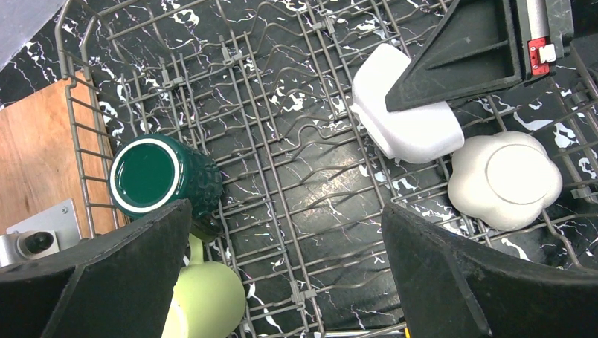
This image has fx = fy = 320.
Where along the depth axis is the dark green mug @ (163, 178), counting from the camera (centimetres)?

That's 28.7 centimetres.

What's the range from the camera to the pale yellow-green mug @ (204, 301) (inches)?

Depth: 10.5 inches.

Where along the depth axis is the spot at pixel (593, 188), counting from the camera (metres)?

I'd estimate 0.318 metres.

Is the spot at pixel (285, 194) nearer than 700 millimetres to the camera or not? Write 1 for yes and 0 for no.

1

